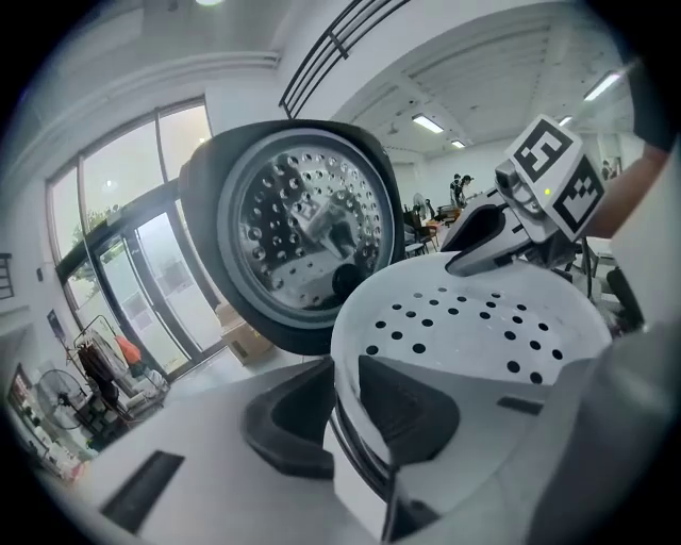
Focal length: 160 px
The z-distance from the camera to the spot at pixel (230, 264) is 4.7 inches.
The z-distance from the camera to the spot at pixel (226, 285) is 4.7 inches.
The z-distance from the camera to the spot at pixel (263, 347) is 69.8 inches.
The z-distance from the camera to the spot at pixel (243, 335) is 64.4 inches.
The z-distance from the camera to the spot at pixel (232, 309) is 73.7 inches.
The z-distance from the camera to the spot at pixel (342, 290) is 8.1 inches.
